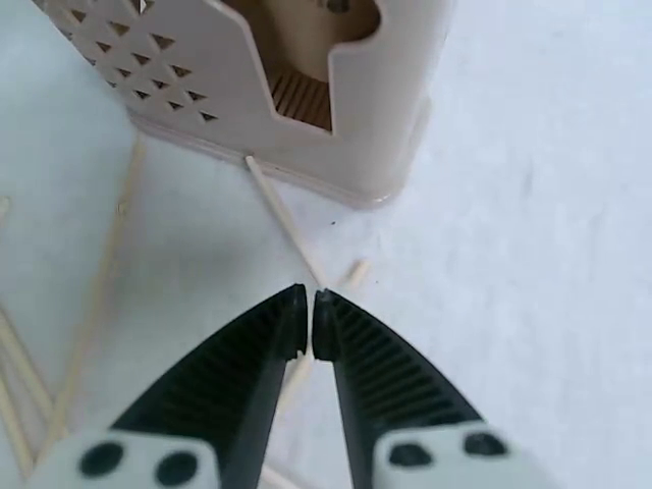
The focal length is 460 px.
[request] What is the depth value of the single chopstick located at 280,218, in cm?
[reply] 21.8 centimeters
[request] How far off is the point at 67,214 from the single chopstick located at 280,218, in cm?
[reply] 10.4 centimeters
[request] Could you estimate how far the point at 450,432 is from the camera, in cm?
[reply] 8.1 centimeters
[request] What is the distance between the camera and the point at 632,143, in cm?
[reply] 22.0 centimeters
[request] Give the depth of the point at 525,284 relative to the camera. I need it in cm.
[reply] 20.4 centimeters
